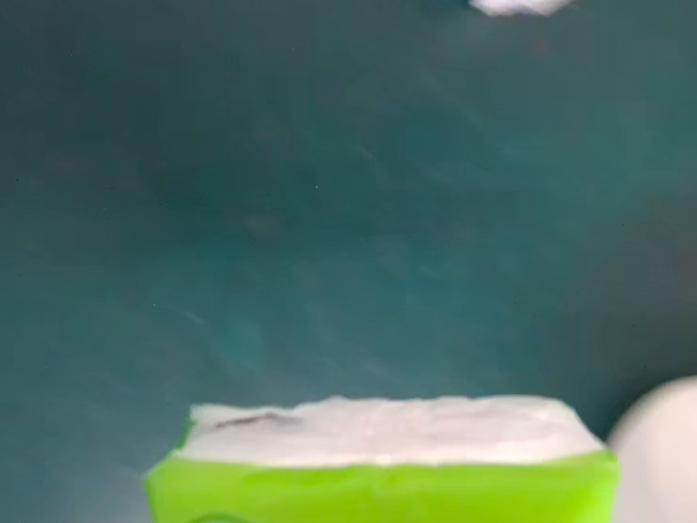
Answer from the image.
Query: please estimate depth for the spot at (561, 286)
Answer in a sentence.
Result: It's roughly 20.6 cm from the lens.
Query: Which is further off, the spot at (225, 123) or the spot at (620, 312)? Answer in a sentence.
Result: It would be the spot at (620, 312).
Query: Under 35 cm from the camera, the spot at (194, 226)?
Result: Yep
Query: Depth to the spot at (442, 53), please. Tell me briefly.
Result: Somewhere near 19.4 cm.
